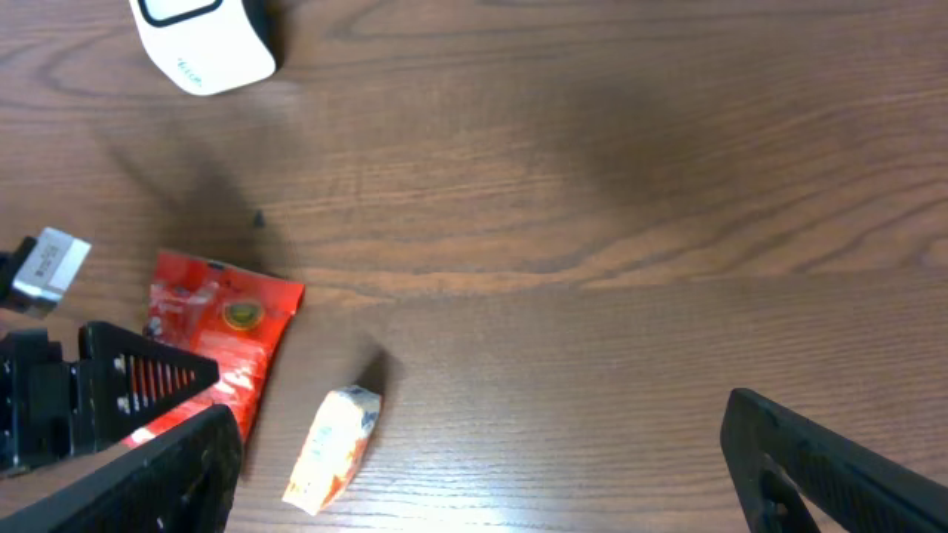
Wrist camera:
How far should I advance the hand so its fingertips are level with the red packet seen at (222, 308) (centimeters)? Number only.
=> 24.2
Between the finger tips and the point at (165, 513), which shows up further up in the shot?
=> the finger tips
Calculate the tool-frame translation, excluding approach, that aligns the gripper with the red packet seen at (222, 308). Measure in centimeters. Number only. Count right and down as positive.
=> -18.8, 11.0
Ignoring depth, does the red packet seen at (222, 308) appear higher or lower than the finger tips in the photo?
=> higher
